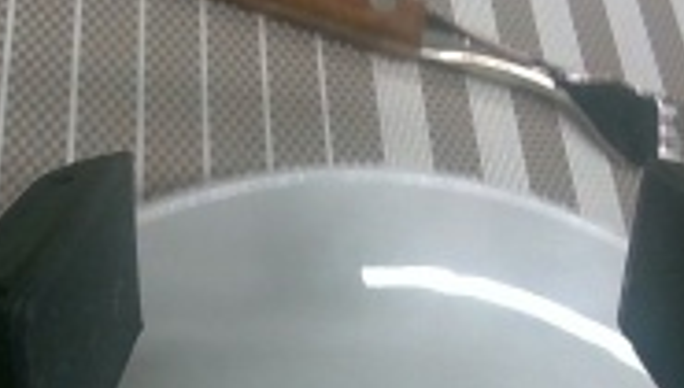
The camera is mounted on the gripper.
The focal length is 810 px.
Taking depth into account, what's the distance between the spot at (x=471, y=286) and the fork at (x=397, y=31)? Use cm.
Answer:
roughly 6.1 centimetres
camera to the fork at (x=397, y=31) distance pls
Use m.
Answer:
0.179 metres or so.
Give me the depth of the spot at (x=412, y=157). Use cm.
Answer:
It's 17.3 centimetres away.
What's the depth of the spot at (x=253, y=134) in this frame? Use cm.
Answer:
16.4 centimetres, roughly.
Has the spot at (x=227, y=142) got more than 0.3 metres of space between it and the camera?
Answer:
No
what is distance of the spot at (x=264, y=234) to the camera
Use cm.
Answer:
Roughly 14.0 centimetres.
